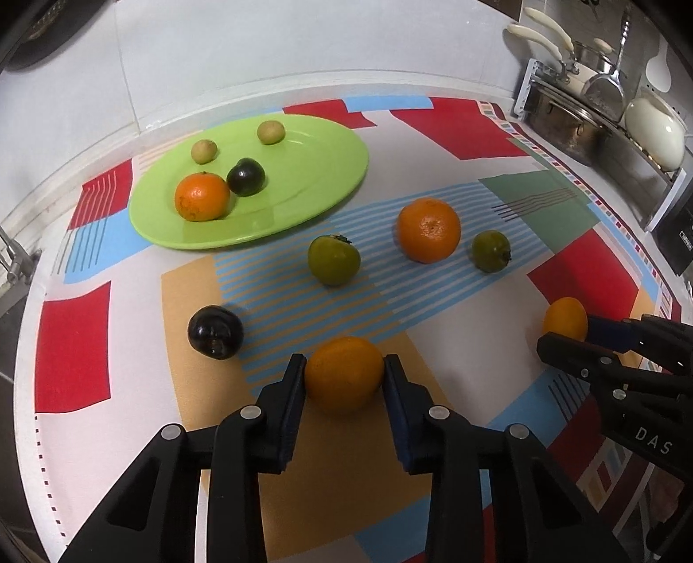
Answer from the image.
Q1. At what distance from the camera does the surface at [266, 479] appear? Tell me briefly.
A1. Looks like 9.3 centimetres.

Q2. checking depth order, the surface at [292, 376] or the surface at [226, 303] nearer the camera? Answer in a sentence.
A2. It looks like the surface at [292, 376] is nearer.

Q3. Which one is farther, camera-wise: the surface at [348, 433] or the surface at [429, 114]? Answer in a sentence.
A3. The surface at [429, 114], it's more distant.

